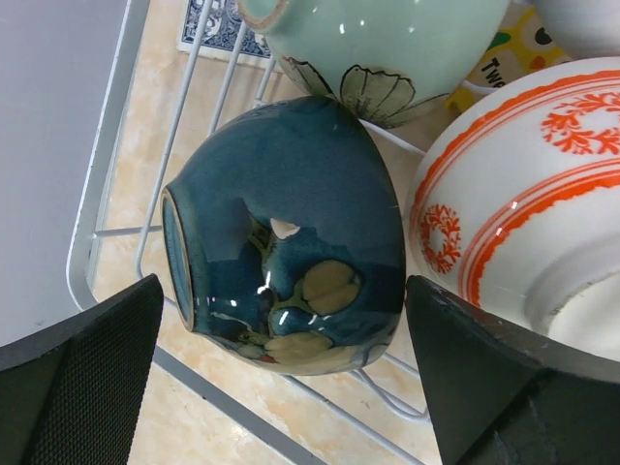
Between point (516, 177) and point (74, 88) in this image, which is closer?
point (516, 177)

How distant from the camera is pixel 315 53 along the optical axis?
15.5cm

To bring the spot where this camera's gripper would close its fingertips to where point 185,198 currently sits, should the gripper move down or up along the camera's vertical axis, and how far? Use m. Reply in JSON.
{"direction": "up", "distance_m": 0.031}

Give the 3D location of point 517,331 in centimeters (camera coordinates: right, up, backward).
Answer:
(4.7, -2.2, -9.7)

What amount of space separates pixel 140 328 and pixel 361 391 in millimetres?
191

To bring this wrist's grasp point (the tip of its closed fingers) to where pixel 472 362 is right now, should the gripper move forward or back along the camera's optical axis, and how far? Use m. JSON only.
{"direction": "back", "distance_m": 0.050}

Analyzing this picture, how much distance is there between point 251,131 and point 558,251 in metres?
0.10

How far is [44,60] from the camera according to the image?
0.30m

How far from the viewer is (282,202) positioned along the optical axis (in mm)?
132

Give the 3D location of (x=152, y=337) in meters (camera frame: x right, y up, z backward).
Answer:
(-0.052, -0.034, -0.134)

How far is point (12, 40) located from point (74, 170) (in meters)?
0.12

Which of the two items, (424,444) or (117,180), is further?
(117,180)

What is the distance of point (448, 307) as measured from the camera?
115mm

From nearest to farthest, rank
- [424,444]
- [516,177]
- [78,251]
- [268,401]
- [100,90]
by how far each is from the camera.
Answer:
[516,177], [78,251], [424,444], [268,401], [100,90]

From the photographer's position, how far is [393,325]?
0.15 m

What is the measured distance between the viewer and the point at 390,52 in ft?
0.48

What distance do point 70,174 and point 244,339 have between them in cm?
30.6

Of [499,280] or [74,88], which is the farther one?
[74,88]

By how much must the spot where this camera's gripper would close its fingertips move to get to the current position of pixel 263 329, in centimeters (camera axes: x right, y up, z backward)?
(-0.5, -1.2, 1.5)

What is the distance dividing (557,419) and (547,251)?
6.7 cm

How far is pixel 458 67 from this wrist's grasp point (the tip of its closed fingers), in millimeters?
99

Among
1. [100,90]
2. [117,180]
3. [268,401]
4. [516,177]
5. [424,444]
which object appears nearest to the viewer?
[516,177]

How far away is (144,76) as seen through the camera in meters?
0.31

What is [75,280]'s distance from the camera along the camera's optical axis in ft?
0.65

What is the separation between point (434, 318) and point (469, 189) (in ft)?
0.15

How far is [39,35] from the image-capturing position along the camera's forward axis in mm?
291

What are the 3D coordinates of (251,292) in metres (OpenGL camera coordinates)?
(-0.019, -0.019, -0.131)
